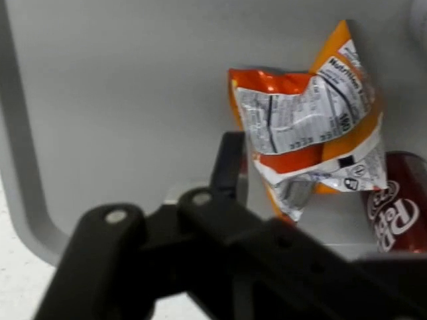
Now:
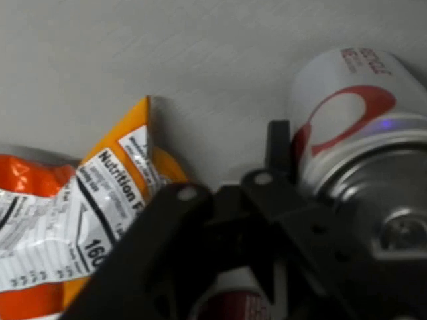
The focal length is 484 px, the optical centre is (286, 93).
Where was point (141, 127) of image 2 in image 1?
[349, 40]
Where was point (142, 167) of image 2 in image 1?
[358, 66]
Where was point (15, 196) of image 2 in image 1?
[270, 95]
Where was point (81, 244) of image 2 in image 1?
[338, 116]
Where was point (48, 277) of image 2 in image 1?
[314, 140]
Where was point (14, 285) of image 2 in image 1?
[292, 148]
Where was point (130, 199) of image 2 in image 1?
[356, 87]
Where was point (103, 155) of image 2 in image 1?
[331, 61]
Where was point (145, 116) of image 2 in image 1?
[349, 33]
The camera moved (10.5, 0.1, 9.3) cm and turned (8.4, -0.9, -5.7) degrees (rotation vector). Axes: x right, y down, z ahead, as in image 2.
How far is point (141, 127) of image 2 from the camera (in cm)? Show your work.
Match in image 1: (349, 40)
Lens distortion: small
With the camera's turn undone = (349, 40) rotated by (-8.4, 0.9, 5.7) degrees = (358, 118)
Disparity in x = 358 - 141 = 217 px
Pixels from centre = 358 - 286 = 72 px
Depth = (focal length × move right - pixels from centre × move ahead) / disparity = (484 × 10.5 - 72 × 9.3) / 217 = (5082 - 669.6) / 217 = 4412.4 / 217 = 20.3 cm
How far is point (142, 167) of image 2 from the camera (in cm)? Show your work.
Match in image 1: (358, 66)
Lens distortion: small
With the camera's turn undone = (358, 66) rotated by (-8.4, 0.9, 5.7) degrees = (365, 145)
Disparity in x = 365 - 142 = 223 px
Pixels from centre = 365 - 286 = 79 px
Depth = (focal length × move right - pixels from centre × move ahead) / disparity = (484 × 10.5 - 79 × 9.3) / 223 = (5082 - 734.7) / 223 = 4347.3 / 223 = 19.5 cm
